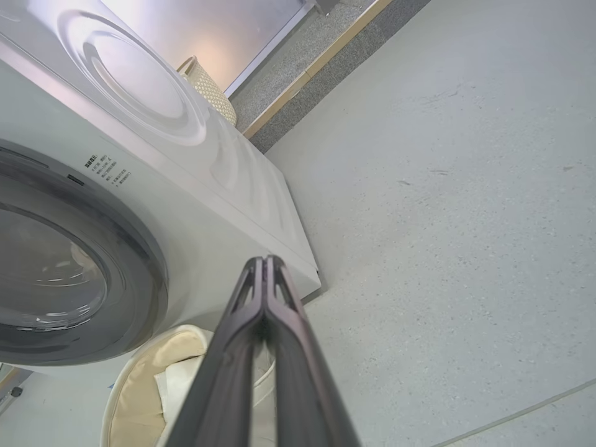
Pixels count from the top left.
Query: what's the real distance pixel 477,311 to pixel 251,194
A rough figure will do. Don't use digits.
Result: Four hundred forty-three millimetres.
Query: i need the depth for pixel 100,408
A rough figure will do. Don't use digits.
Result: Nine hundred seventy-three millimetres.
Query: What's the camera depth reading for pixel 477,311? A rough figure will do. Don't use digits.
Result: Four hundred eighty-five millimetres.
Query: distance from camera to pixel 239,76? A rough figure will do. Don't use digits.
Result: One thousand two hundred eighty-four millimetres.
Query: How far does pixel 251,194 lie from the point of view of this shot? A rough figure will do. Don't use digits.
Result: Six hundred thirty-four millimetres.
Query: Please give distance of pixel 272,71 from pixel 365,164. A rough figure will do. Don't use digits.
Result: Six hundred forty-three millimetres.
